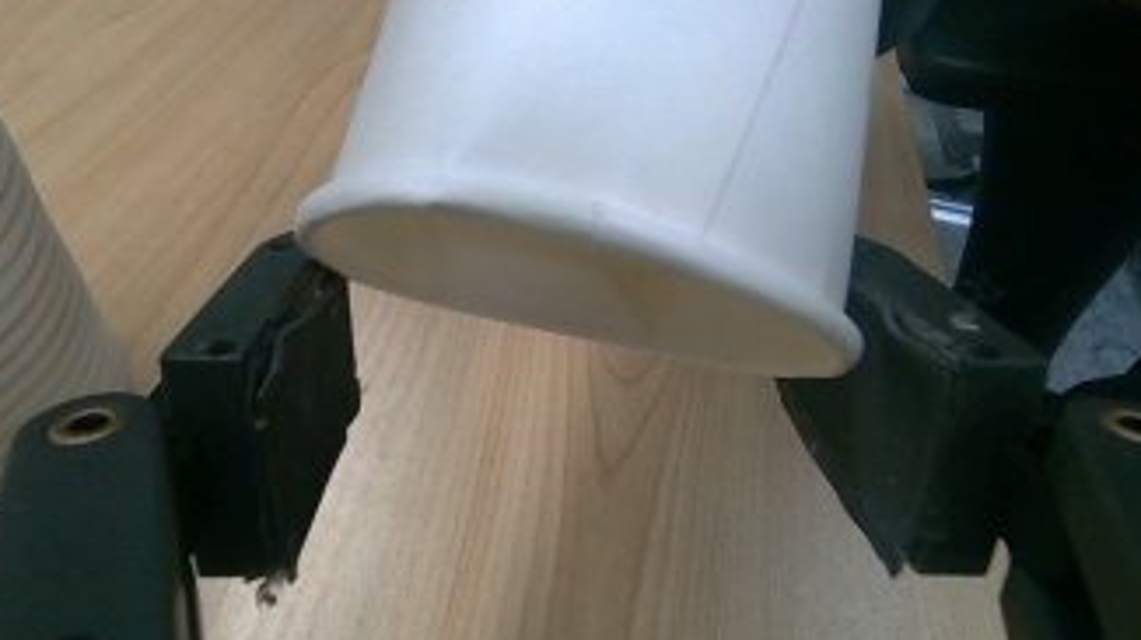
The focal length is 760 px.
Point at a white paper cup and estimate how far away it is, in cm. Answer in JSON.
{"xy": [596, 180], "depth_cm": 6.1}
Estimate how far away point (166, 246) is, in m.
0.232
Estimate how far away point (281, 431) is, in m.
0.080
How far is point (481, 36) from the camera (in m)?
0.066
